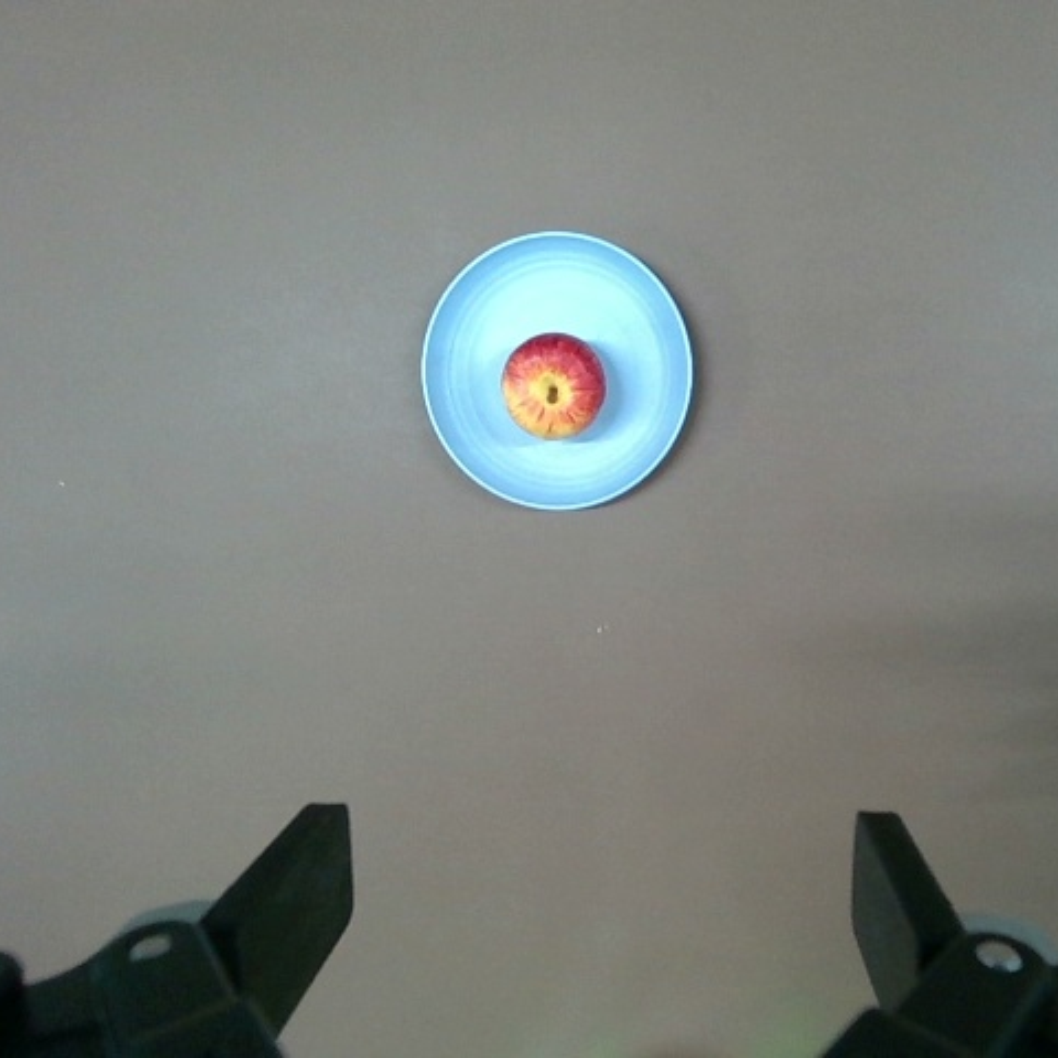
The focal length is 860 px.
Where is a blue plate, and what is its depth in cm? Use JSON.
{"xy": [549, 281], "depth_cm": 62.1}
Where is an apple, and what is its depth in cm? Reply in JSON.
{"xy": [554, 380], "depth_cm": 57.9}
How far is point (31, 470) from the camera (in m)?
0.686
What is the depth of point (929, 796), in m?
0.663
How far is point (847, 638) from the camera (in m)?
0.651
